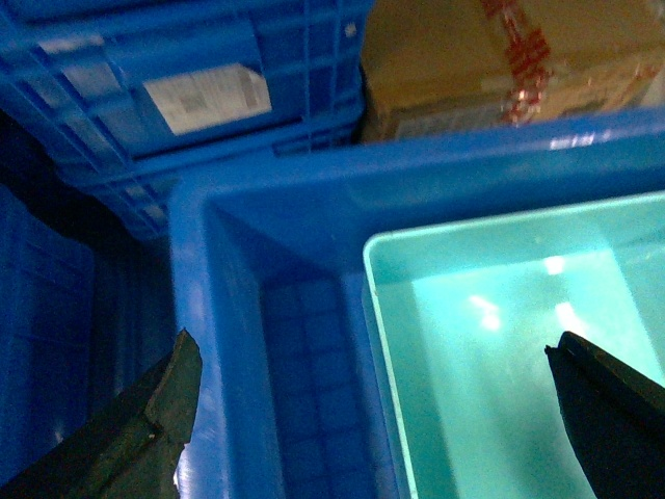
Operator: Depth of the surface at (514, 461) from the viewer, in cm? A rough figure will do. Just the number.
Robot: 33
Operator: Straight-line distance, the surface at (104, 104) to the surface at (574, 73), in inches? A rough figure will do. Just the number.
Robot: 19
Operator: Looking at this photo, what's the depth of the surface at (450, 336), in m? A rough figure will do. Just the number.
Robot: 0.36
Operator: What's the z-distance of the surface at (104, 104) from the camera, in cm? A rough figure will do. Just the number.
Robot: 34
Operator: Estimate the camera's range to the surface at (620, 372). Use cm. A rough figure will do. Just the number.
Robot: 8
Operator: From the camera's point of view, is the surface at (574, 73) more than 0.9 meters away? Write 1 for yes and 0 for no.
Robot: 0
